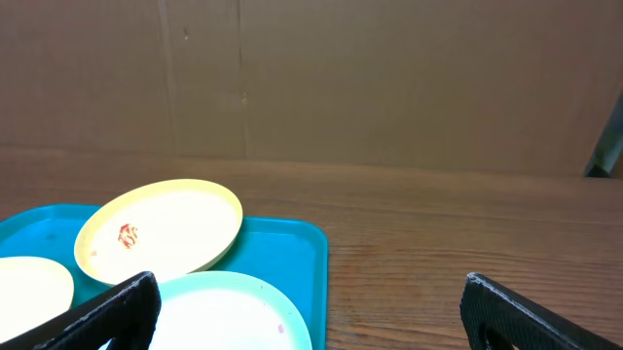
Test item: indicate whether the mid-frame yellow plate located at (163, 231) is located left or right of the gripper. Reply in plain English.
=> Aligning the TCP with the mid-frame yellow plate located at (163, 231) requires a shift to the left.
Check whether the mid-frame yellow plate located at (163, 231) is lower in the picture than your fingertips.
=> No.
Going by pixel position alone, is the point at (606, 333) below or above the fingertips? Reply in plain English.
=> The point at (606, 333) appears below the fingertips in the frame.
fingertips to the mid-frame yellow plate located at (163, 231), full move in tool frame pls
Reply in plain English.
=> In the end effector's frame, the offset from the fingertips to the mid-frame yellow plate located at (163, 231) is 18.6 cm left, 16.1 cm down and 25.9 cm forward.
